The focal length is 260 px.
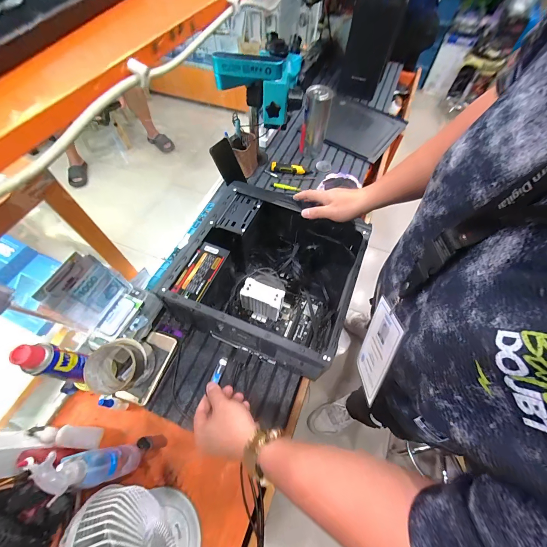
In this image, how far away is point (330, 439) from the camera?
4.062 ft

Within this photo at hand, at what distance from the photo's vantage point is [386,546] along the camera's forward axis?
25.4 centimetres

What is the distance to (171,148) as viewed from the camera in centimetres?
237.2

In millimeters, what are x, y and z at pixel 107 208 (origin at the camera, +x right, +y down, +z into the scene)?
(-1237, -481, 1960)

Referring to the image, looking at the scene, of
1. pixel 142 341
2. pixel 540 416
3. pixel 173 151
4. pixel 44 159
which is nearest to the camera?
pixel 540 416

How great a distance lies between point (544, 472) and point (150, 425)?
0.592m

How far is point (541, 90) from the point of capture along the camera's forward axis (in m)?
0.212

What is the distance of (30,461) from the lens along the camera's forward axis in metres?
0.417

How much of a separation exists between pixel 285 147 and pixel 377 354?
2.818ft

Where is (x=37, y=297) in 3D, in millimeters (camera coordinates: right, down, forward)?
(-388, 40, 433)

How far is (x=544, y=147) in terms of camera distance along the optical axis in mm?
203

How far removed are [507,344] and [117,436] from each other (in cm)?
63.6

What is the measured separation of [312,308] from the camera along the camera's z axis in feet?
2.104

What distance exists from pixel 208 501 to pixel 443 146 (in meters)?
0.748

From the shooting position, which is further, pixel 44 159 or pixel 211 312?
pixel 211 312

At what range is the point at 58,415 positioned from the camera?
1.795ft

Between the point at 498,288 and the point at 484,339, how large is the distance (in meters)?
0.042

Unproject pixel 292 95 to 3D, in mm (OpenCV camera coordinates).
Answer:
(49, -471, 696)

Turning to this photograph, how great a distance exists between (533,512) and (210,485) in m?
0.497

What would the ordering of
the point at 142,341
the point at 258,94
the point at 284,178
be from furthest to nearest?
the point at 284,178 → the point at 258,94 → the point at 142,341

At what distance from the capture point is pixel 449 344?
0.221 m

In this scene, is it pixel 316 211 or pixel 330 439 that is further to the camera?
pixel 330 439

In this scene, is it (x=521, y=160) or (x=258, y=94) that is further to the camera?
(x=258, y=94)
